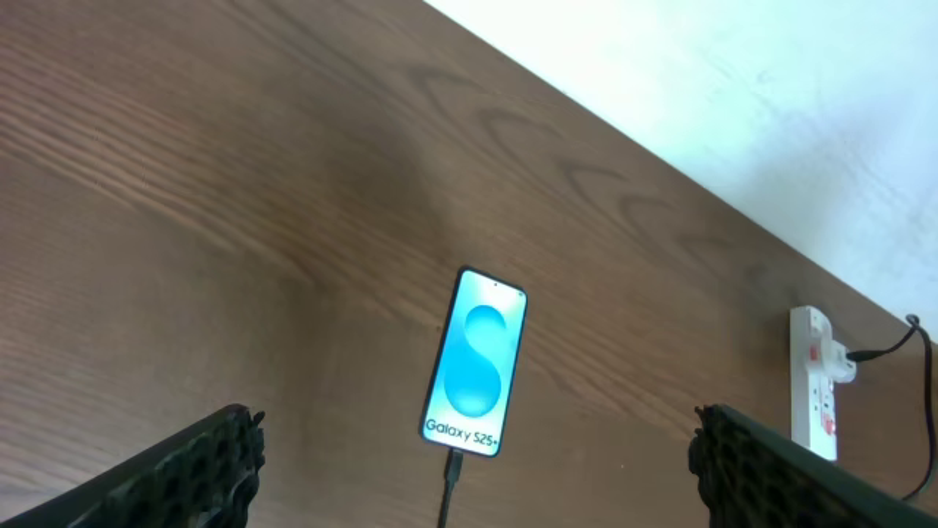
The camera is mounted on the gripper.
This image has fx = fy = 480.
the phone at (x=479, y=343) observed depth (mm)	431
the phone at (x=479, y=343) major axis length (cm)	15.5
